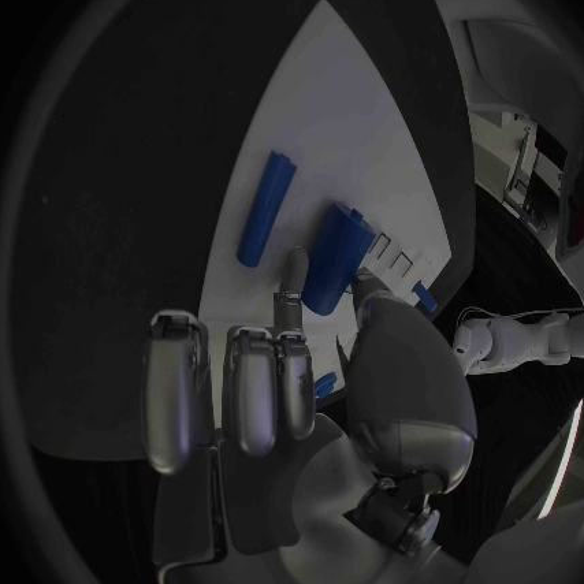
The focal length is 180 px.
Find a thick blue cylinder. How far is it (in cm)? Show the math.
Location: (343, 238)
Edges: (311, 250), (354, 271)
Size in pixels = √((354 - 311)² + (271 - 250)²) = 48 px
Actual size ≈ 3.1 cm
Depth = focal length · actual size / size in pixels = 180 · 3.1 / 48 = 11.6 cm
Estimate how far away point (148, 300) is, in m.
0.092
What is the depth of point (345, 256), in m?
0.114
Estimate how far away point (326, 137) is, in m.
0.088
